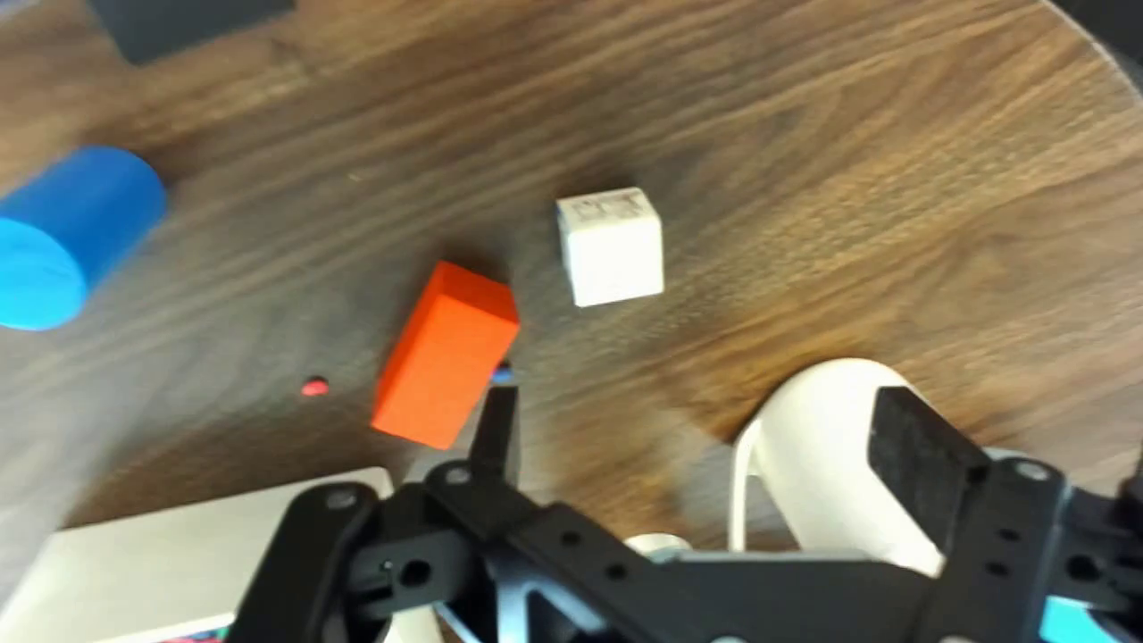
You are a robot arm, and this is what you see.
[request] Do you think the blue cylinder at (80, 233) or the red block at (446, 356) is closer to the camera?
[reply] the blue cylinder
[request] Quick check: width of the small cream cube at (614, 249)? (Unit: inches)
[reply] 1.4 in
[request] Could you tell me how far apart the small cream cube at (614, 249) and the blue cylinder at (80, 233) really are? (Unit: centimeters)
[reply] 14.8 cm
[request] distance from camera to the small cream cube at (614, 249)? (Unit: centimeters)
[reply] 22.1 cm
